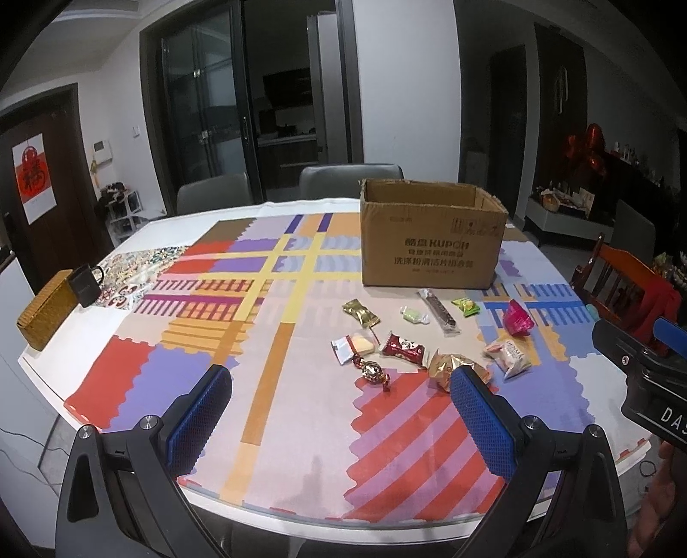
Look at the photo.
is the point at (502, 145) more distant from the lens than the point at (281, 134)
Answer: No
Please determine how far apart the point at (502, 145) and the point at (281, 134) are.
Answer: Roughly 300 cm
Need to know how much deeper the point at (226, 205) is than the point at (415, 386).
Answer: Roughly 68 cm
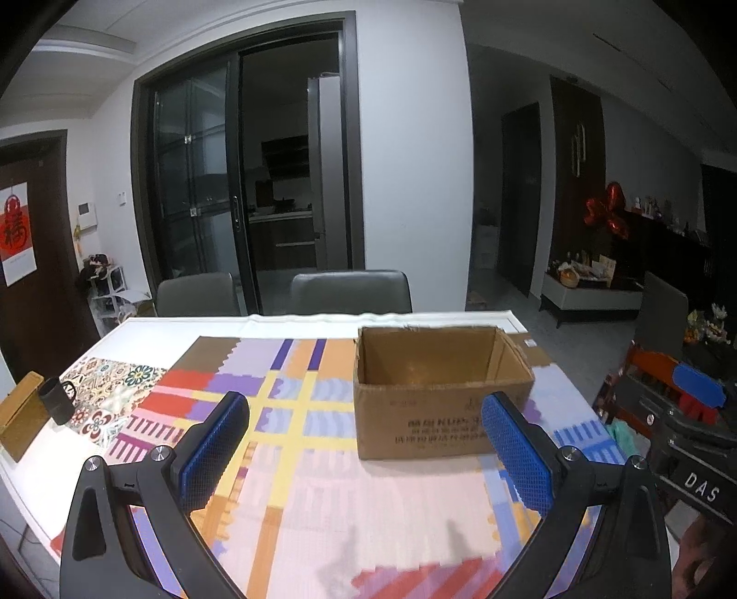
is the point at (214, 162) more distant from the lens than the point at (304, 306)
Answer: Yes
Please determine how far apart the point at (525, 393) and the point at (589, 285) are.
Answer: Roughly 240 cm
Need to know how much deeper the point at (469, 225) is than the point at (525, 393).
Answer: Roughly 111 cm
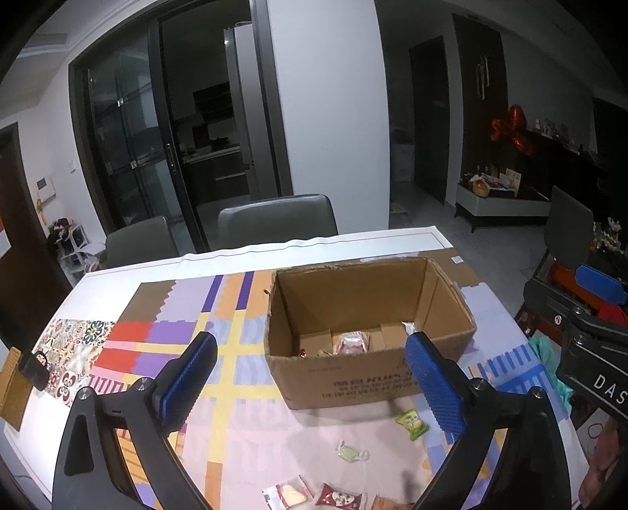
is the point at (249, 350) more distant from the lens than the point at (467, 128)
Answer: No
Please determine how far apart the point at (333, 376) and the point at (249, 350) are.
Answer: Roughly 22 cm
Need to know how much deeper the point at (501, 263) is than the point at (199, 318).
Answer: Roughly 109 cm
